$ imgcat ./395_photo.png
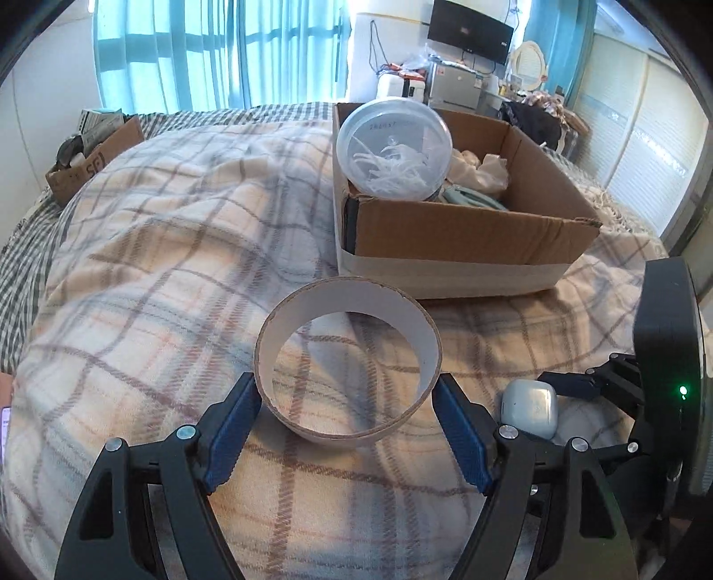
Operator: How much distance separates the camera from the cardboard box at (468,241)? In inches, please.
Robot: 6
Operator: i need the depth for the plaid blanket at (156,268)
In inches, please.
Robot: 6
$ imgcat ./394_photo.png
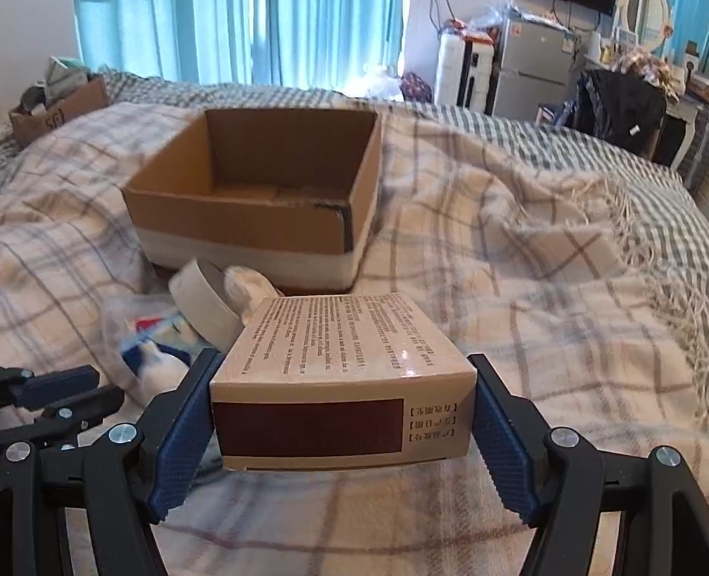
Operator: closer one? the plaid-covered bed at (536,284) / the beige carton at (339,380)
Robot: beige carton
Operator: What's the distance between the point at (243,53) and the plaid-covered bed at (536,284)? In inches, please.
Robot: 91
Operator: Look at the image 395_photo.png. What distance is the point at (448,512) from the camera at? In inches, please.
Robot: 4
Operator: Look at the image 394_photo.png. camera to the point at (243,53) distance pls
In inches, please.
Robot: 78
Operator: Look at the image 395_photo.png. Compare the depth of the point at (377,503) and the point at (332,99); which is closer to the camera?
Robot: point at (377,503)
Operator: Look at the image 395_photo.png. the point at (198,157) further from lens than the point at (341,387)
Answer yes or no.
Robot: yes
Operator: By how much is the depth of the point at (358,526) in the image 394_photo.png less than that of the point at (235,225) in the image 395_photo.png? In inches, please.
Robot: 2
